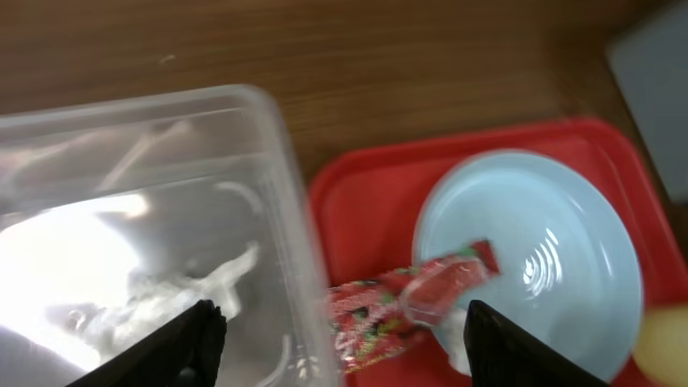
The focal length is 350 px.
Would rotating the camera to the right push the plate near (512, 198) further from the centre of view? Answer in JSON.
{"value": "no"}
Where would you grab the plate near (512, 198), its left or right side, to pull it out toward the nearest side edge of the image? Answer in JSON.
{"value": "right"}
